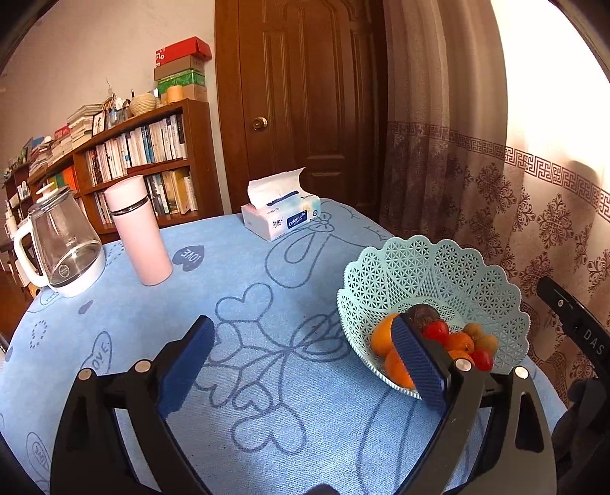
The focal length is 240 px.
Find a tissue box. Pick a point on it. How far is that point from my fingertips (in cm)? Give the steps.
Where the fingertips would meet: at (302, 312), depth ≈ 13.1 cm
Tissue box: at (284, 208), depth ≈ 40.0 cm
Forward = object depth - fingertip depth = 40.0 - 13.1 = 26.9 cm
Right of the fingertips ≈ -3.0 cm
Down from the fingertips ≈ -10.8 cm
Total distance = sqrt(forward^2 + right^2 + down^2) = sqrt(26.9^2 + (-3.0)^2 + (-10.8)^2) = 29.1 cm
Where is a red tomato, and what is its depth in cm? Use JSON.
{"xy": [437, 330], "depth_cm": 17.7}
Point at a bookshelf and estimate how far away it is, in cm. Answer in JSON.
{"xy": [200, 160], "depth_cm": 90.4}
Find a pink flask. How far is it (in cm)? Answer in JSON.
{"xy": [128, 201], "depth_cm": 24.0}
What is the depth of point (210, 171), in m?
1.010
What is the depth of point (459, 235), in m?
0.725
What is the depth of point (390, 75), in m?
0.705
